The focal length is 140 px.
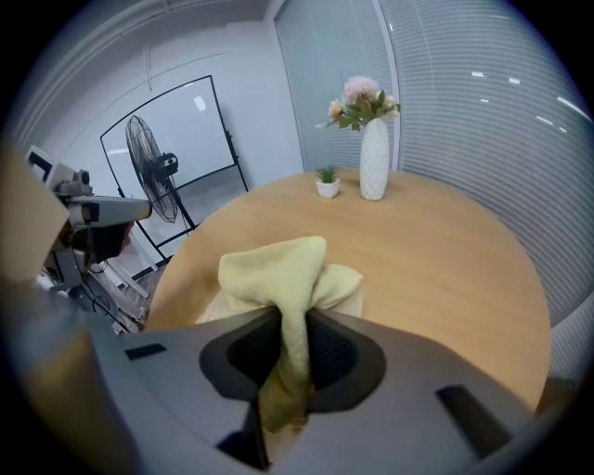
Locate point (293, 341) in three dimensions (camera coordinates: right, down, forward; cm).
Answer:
(-0.4, 7.9, 9.3)

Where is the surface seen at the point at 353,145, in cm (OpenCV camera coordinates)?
(35.0, -60.6, 77.3)

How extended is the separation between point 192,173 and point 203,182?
7.39 inches

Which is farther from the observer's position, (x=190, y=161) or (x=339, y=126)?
(x=190, y=161)

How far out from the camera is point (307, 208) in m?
0.367

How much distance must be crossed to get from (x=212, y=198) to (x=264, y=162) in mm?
698

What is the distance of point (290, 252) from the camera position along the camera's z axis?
12.0 cm

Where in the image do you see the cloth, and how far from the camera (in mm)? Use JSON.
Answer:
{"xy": [279, 270], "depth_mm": 110}

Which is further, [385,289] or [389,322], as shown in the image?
[385,289]

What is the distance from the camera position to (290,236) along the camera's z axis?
283 mm

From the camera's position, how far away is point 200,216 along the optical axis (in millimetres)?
1416

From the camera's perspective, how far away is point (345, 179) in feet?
1.693

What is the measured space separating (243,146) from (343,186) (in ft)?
4.288

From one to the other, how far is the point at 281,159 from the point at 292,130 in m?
0.336

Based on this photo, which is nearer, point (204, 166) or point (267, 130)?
point (204, 166)

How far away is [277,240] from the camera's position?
27.7cm

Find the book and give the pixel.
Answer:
(206,313)

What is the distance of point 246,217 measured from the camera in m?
0.391

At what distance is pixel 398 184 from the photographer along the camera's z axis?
42.3cm
